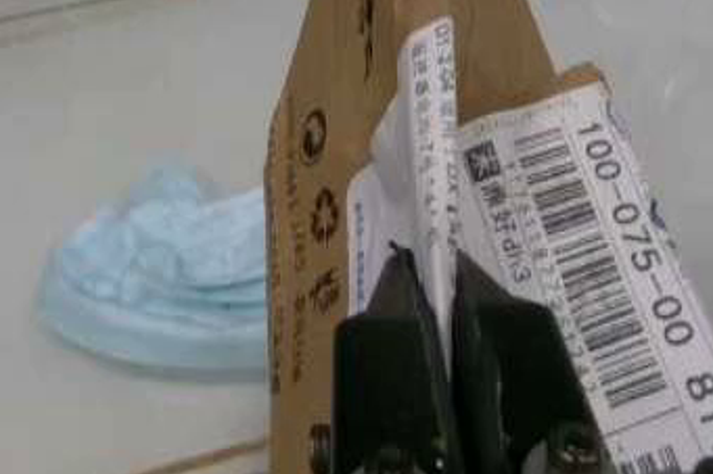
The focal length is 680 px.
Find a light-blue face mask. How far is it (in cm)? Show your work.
Location: (157, 282)
Edges: (149, 367), (164, 169)
Size in the image = sqrt((164 - 149)^2 + (367 - 169)^2) = 199 px
True size: about 8.6 cm
Depth = focal length * true size / size in the image = 680 * 8.6 / 199 = 29.4 cm
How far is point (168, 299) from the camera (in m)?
0.290
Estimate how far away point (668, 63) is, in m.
0.307
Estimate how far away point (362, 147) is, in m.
0.154
